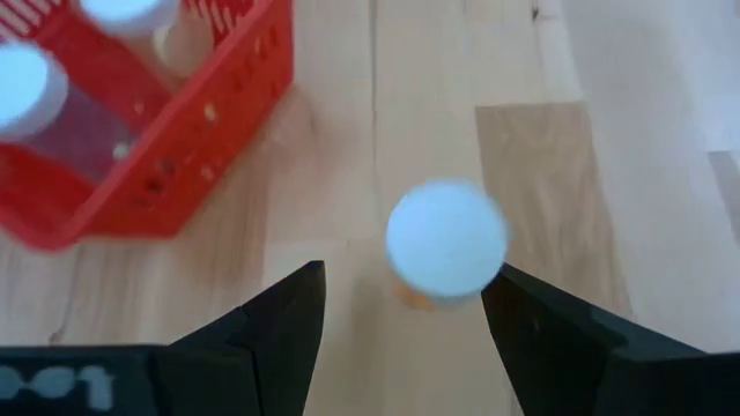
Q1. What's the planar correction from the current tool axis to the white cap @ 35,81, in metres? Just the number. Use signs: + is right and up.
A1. [-0.096, 0.054]

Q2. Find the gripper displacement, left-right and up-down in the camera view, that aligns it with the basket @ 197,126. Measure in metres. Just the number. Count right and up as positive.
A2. [-0.062, 0.042]

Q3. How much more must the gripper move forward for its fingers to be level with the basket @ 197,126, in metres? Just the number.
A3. 0.016

